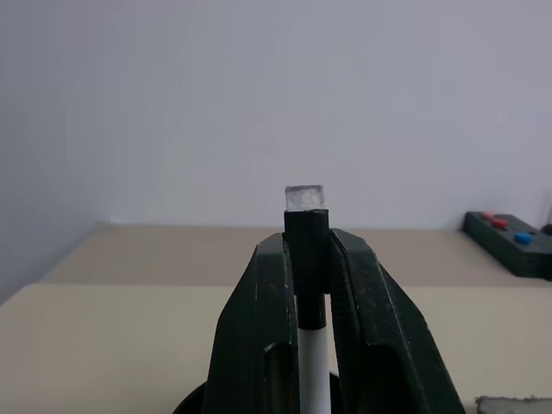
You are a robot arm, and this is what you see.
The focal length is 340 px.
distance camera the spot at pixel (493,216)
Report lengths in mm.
619 millimetres.
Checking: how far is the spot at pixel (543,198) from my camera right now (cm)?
68.4 centimetres.
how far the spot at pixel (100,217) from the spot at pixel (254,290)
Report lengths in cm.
61.7 centimetres.
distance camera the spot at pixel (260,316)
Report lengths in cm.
6.4 centimetres.
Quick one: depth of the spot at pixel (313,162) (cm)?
60.3 centimetres.
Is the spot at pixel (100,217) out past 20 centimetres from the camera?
Yep.
